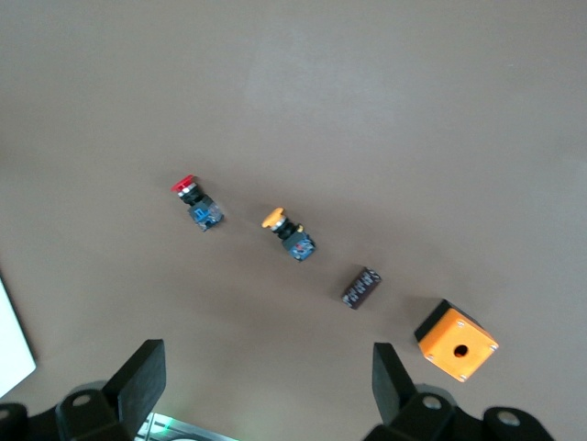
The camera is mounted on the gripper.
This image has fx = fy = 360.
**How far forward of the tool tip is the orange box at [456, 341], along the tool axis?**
Around 31.7 cm to go.

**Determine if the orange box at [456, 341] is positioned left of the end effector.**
no

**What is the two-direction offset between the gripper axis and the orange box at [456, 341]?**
It's 24.0 cm to the right and 14.6 cm down.

